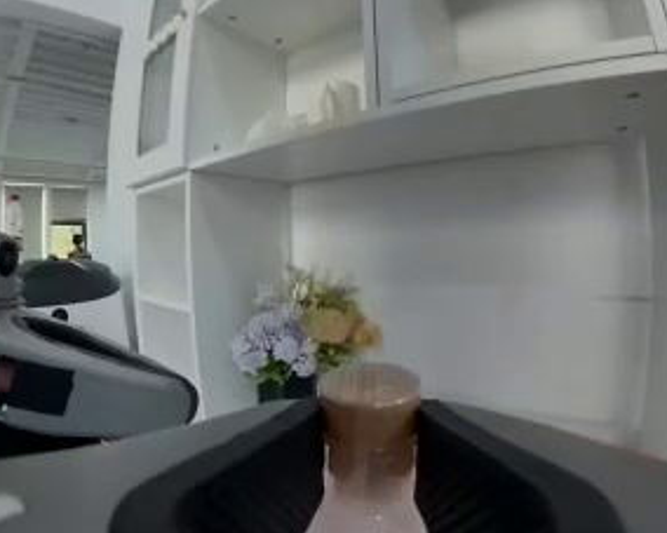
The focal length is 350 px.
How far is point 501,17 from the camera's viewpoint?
1.464 ft

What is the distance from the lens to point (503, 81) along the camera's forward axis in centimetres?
28.4

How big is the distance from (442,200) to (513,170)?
0.129m

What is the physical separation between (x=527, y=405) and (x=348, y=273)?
1.345 feet

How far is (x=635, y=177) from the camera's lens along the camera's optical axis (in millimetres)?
377

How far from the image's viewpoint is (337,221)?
725 millimetres

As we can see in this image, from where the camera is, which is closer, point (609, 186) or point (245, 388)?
point (609, 186)

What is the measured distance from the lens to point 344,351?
0.682m

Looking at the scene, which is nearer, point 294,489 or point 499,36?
point 294,489

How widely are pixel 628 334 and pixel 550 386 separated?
0.145 metres

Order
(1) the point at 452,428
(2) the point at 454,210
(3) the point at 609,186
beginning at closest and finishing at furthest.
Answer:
(1) the point at 452,428 < (3) the point at 609,186 < (2) the point at 454,210

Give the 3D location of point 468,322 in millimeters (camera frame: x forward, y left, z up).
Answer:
(572, -226, -99)

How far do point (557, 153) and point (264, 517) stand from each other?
553 mm

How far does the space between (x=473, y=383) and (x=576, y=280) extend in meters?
0.250

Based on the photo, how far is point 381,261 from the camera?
66.5 centimetres

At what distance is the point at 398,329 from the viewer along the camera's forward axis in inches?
25.98

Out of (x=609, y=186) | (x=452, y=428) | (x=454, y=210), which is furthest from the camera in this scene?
(x=454, y=210)

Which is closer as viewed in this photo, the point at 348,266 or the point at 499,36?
the point at 499,36

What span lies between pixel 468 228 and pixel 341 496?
0.513m

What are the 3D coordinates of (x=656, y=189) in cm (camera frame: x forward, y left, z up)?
(35.1, -42.7, 9.6)

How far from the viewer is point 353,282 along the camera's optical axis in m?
0.713

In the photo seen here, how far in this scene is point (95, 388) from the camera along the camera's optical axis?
0.401ft

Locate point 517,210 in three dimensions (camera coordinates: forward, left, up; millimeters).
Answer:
(498, -284, 85)
